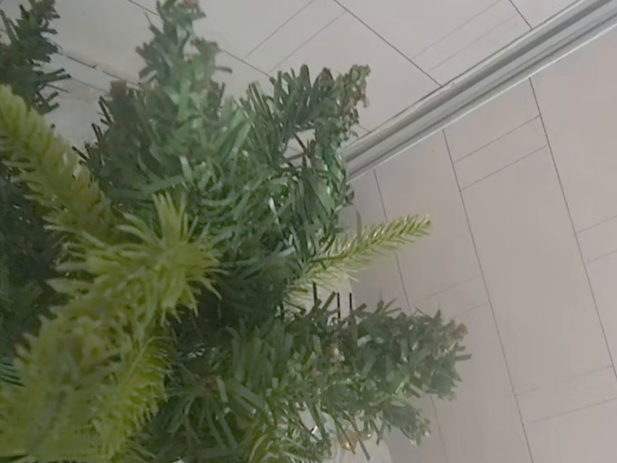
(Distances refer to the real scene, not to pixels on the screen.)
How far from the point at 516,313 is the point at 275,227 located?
64.2 centimetres

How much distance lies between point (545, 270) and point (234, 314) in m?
0.65

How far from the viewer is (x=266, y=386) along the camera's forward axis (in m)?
0.17

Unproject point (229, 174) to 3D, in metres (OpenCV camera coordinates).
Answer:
(-0.019, -0.012, 0.174)

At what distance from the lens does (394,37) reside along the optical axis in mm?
740

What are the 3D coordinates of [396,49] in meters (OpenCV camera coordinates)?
(0.110, -0.192, 0.757)

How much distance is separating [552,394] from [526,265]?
0.531ft

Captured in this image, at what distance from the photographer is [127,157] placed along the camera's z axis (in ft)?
0.56

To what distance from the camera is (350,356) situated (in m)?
0.17

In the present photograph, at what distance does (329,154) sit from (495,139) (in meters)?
0.67

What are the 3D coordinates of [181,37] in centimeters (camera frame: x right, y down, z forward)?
(-2.8, -4.1, 16.4)

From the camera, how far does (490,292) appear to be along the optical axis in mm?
791

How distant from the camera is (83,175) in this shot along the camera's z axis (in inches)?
6.72

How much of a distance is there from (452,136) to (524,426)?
0.38 meters

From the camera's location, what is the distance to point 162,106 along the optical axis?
6.26 inches

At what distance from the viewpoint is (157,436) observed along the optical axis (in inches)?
7.33

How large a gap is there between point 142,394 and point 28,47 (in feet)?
0.46

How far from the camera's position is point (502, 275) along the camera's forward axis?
0.78 meters
